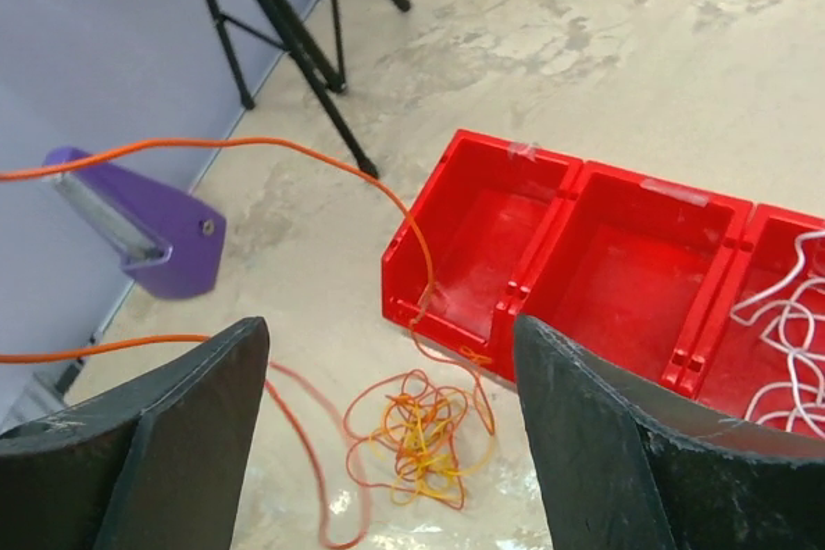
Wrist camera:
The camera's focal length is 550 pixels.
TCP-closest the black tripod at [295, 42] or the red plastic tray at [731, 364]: red plastic tray
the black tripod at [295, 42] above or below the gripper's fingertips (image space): above
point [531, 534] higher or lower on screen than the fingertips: lower
